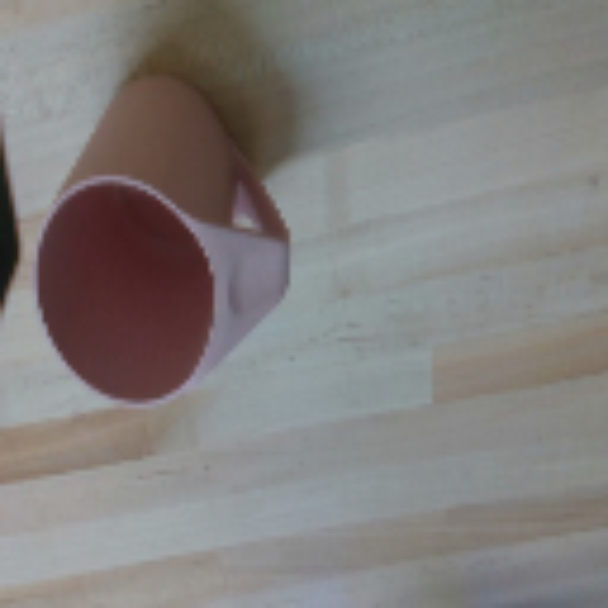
the point at x=325, y=448 minus the point at x=444, y=144 depth: 76mm
camera depth of the point at x=249, y=463: 391mm
the point at x=486, y=187 vs the point at x=78, y=434 nearer camera: the point at x=486, y=187
3D dist the point at x=106, y=472 to the point at x=486, y=187: 275mm
sensor-to-point at x=106, y=472 distance: 392mm
